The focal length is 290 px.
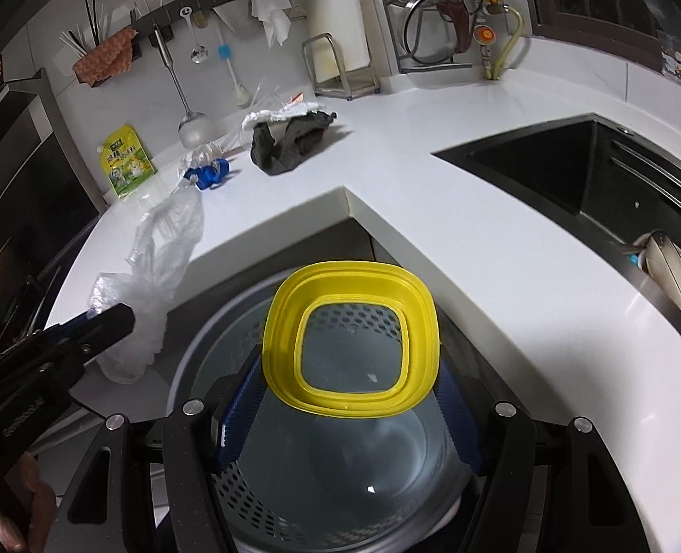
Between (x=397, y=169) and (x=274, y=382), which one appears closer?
(x=274, y=382)

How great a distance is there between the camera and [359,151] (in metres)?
0.30

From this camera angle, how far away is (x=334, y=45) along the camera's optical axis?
1.444 ft

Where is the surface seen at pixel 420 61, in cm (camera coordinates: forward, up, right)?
(46.4, 45.6, 16.4)

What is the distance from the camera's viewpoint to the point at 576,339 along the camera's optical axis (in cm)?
10.2

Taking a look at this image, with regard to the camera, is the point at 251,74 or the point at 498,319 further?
the point at 251,74

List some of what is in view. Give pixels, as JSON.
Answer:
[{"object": "yellow lid", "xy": [352, 330]}, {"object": "grey perforated bin", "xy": [329, 470]}]

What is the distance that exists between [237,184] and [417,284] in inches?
11.16

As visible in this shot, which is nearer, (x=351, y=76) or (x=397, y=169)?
(x=397, y=169)

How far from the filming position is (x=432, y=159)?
251 mm

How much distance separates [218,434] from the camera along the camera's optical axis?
0.07 meters

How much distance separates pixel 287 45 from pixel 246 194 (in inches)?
23.32

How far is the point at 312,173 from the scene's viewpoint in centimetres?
28.7

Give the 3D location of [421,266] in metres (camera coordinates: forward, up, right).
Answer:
(0.180, 0.006, 0.052)

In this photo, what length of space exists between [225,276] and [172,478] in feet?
0.75

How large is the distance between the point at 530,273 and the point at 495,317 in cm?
3.9

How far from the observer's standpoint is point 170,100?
1.767ft

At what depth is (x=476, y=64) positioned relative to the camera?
49.8 centimetres
